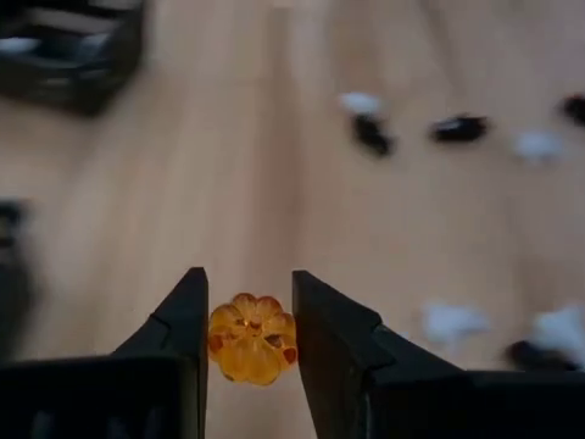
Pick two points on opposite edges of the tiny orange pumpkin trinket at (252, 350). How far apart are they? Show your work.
Real size ≈ 2.1 cm
Endpoints: (252, 295), (252, 383)
Size in pixels = 383 - 295 = 88 px
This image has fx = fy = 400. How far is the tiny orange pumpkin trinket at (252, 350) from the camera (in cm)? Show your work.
Distance = focal length * real size / size in pixels = 400 * 2.1 / 88 = 9.5 cm
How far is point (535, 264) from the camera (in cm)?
20.7
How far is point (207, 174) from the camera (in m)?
0.250
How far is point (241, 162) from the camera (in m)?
0.255
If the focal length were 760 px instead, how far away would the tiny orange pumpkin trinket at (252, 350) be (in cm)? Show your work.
Distance = focal length * real size / size in pixels = 760 * 2.1 / 88 = 18.1 cm
